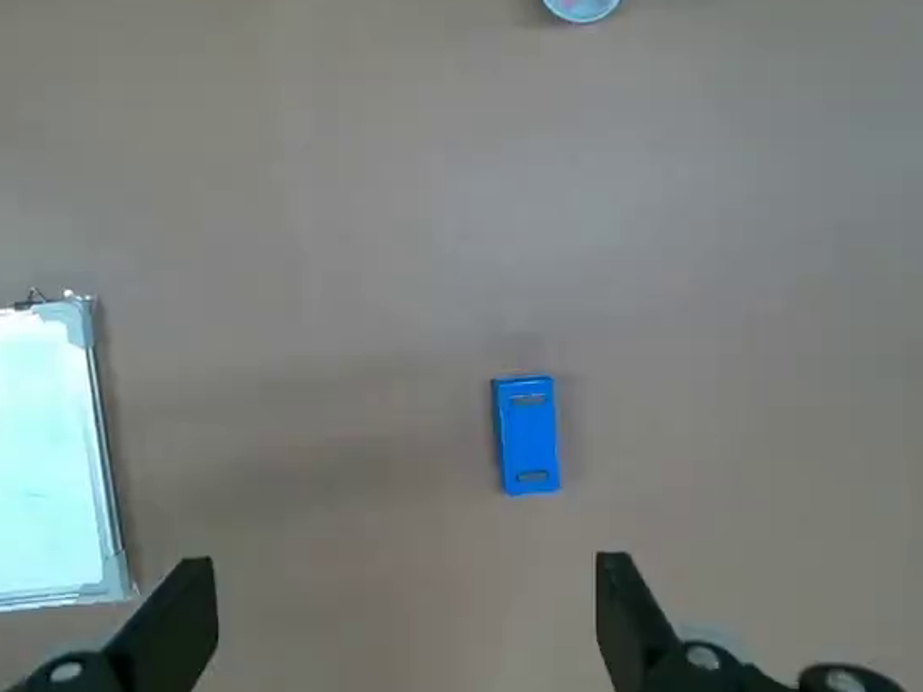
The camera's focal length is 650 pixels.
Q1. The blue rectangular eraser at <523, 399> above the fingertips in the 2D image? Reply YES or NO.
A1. YES.

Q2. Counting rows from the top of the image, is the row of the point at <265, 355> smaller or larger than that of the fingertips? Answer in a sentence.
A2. The row number is smaller for the point at <265, 355>.

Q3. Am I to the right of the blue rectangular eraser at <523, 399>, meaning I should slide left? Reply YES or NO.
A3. NO

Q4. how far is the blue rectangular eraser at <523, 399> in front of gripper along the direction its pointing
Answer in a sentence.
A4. In the pointing direction, the distance still to close between the jaws and the blue rectangular eraser at <523, 399> is 43.6 cm.

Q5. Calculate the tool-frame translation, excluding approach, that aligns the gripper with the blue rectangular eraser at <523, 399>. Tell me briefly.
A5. The gripper should go 7.8 cm right and 5.9 cm down.

